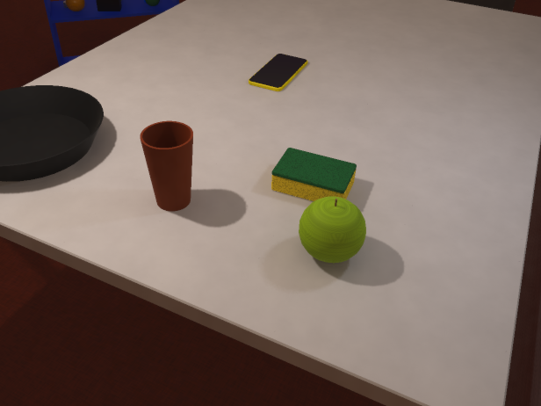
Prompt: How far is it from point column 58, row 112 over to the cup at pixel column 169, row 163? Reply in plain English.
Response: Roughly 35.8 cm in a straight line.

Prompt: Quick one: depth of the sponge at pixel column 312, row 176? Reply in plain English.
Response: It's about 75.5 cm away.

Prompt: Which is nearer in depth, point column 165, row 124 or the phone at pixel column 277, row 72? Reply in plain English.
Response: Going with point column 165, row 124.

